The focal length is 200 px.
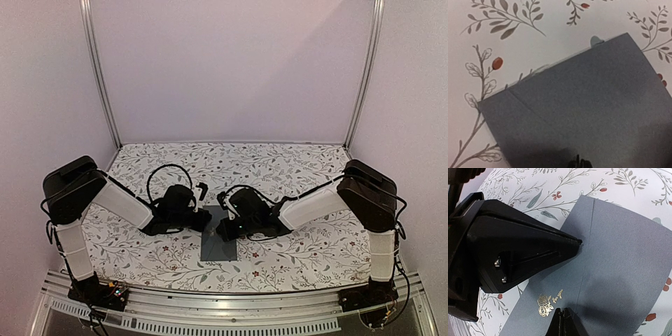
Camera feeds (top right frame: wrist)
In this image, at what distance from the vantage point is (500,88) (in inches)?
4.26

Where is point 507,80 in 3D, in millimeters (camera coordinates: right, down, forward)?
(-30, -2, 110)

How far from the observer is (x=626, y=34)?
138 millimetres

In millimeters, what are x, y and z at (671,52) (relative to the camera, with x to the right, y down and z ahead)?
(88, -24, 143)

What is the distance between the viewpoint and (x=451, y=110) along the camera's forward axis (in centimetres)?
9.9

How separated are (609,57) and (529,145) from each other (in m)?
0.074

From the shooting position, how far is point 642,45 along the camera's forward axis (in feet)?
0.453

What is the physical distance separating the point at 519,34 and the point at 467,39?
0.033 meters

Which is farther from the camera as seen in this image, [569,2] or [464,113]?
[569,2]

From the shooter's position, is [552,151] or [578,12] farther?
[578,12]

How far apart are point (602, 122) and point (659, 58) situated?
70 mm

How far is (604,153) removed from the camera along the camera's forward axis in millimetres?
107

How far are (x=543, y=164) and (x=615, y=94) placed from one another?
59mm

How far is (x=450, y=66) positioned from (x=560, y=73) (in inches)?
2.55

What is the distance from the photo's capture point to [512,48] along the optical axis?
4.59 inches

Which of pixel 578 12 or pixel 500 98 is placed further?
pixel 578 12

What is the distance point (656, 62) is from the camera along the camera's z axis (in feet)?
0.447

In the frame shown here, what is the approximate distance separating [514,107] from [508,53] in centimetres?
3.2

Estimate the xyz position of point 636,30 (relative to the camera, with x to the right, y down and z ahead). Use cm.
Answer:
(5.8, -4.0, 14.1)

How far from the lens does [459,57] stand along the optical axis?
10.8 centimetres

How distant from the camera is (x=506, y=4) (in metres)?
0.125
